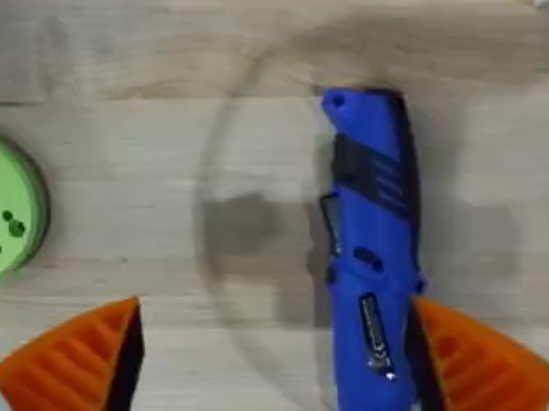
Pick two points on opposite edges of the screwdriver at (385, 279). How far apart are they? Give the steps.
Physical span ≈ 5.1 cm
Edges: (327, 282), (422, 278)
Apparent span = √((422 - 327)² + (282 - 278)²) = 95 px
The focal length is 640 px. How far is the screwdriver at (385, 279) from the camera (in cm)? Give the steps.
Depth = focal length × physical span / apparent span = 640 × 5.1 / 95 = 34.4 cm
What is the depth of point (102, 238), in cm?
38.6
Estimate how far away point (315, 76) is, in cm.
36.0
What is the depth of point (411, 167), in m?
0.34
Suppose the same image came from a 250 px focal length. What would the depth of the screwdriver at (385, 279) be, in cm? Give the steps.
Depth = focal length × physical span / apparent span = 250 × 5.1 / 95 = 13.4 cm
